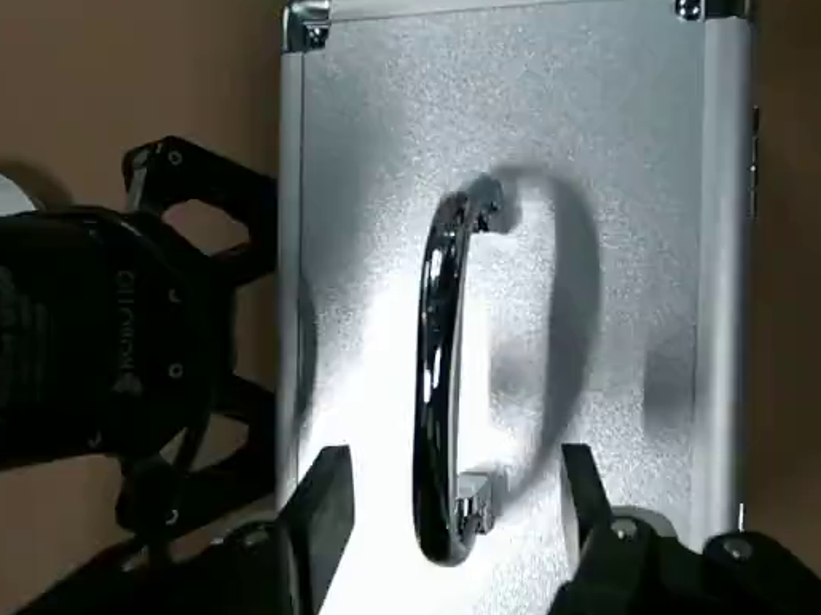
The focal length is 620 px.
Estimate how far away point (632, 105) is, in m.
0.18
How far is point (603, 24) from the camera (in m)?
0.18
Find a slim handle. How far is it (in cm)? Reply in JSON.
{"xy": [447, 376], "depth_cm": 14.8}
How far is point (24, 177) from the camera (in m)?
0.46
